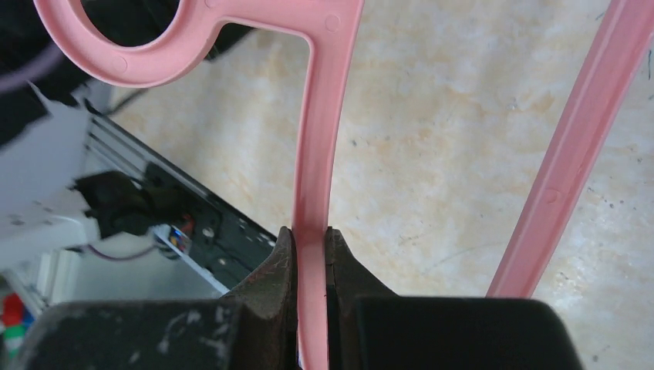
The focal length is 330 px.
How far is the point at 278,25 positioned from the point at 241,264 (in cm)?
43.0

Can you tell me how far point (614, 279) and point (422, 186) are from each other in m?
0.187

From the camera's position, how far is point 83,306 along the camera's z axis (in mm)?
33

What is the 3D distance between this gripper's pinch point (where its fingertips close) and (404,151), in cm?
25.1

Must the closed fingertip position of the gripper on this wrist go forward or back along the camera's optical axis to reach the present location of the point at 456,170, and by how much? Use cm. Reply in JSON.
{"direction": "forward", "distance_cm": 20.1}

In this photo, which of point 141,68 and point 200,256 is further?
point 200,256

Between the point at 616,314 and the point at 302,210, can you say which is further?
the point at 616,314

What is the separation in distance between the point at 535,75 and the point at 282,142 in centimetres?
29.7

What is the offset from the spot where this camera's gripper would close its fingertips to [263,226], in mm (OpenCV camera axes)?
(-88, 36, 332)

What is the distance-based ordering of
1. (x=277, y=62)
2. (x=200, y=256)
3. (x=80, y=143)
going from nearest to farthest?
1. (x=277, y=62)
2. (x=200, y=256)
3. (x=80, y=143)

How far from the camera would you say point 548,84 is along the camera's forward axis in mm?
305

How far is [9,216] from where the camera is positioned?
37.7 cm

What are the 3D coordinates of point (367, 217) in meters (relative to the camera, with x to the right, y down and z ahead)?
(0.048, 0.037, 0.402)

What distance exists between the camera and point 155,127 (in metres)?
0.584

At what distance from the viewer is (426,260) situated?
0.371 m

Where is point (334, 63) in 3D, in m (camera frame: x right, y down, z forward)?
(0.003, -0.046, 0.123)

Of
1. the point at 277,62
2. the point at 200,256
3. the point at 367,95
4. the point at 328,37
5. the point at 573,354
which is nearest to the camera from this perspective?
the point at 573,354

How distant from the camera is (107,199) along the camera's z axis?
432mm

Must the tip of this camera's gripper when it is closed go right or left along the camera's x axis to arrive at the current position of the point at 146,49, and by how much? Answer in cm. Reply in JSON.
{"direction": "left", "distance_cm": 6.7}

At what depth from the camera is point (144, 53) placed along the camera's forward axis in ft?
0.433

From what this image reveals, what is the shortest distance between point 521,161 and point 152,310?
35.6 cm

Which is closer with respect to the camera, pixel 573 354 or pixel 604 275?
pixel 573 354

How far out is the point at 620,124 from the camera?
0.927 ft

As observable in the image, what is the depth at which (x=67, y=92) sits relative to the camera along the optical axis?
0.295m

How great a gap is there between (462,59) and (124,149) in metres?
0.604

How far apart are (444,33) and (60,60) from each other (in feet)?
1.166

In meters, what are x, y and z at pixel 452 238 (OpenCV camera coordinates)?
(0.134, 0.055, 0.356)
